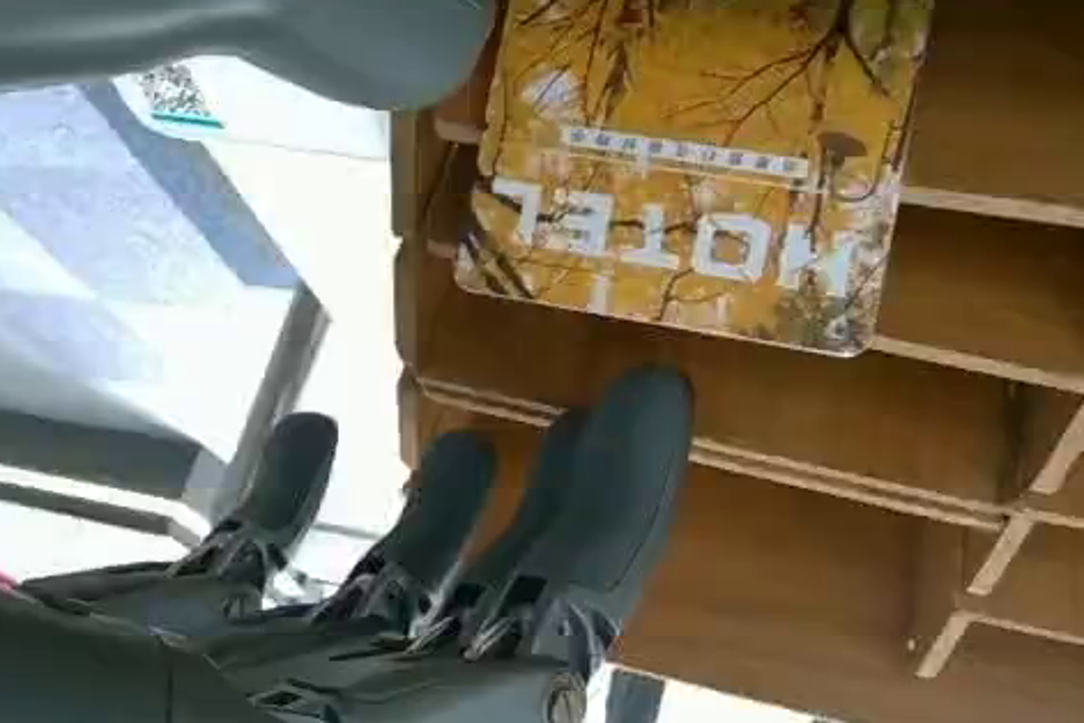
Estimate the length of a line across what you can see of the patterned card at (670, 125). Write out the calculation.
Actual size ≈ 5.2 cm
Edge pixels: (491, 94), (900, 165)
Apparent size = √((900 − 491)² + (165 − 94)²) = 415 px
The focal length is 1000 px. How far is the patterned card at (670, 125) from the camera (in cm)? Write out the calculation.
Depth = focal length × actual size / apparent size = 1000 × 5.2 / 415 = 12.5 cm
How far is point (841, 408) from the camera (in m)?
0.164
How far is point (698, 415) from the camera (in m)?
0.164
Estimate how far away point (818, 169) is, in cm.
12.3
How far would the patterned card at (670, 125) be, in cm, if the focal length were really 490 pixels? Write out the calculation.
Depth = focal length × actual size / apparent size = 490 × 5.2 / 415 = 6.1 cm
